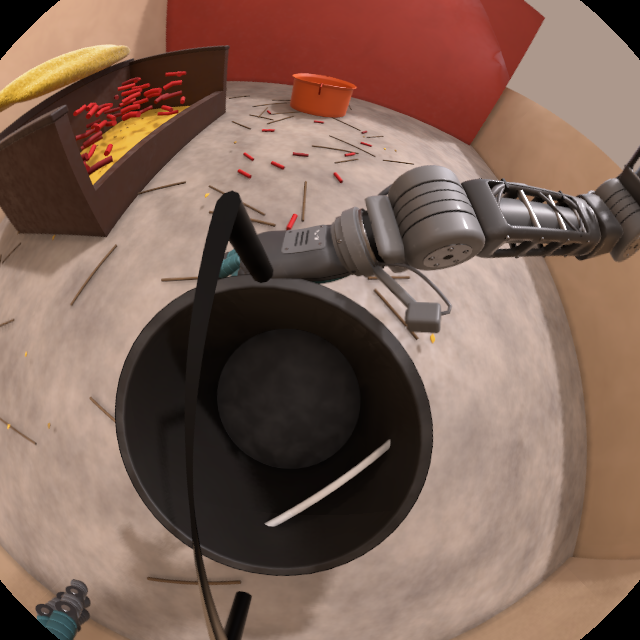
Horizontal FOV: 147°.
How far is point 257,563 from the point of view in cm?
17.3

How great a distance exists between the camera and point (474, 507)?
499 mm

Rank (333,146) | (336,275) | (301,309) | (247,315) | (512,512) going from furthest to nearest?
(333,146) > (512,512) > (247,315) > (301,309) > (336,275)

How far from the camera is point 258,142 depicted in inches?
40.42

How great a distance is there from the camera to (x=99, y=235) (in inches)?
24.29

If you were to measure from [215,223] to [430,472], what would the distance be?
0.72 metres

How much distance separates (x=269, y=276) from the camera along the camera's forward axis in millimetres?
161

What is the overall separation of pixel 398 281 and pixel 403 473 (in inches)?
25.92

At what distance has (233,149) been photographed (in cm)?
96.3

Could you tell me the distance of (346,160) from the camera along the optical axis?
1.07 m

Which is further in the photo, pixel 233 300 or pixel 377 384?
pixel 377 384

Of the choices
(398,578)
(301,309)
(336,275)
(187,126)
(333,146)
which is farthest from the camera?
(333,146)

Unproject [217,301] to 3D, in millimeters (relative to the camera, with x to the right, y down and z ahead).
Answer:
(-103, -19, 234)

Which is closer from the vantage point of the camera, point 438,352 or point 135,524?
point 135,524

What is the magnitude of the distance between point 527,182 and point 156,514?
2.65 m

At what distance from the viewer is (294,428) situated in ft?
1.55

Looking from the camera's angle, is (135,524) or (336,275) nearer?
(336,275)

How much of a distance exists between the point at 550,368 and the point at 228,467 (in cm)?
133.3

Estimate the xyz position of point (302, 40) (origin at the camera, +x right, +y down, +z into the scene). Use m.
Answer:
(-0.168, -2.686, 1.281)

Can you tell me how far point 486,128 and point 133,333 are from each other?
347.2 centimetres

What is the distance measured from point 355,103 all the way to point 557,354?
2.58m

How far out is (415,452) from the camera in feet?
0.67

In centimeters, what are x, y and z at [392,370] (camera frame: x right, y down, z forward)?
(7.1, 5.0, 23.5)
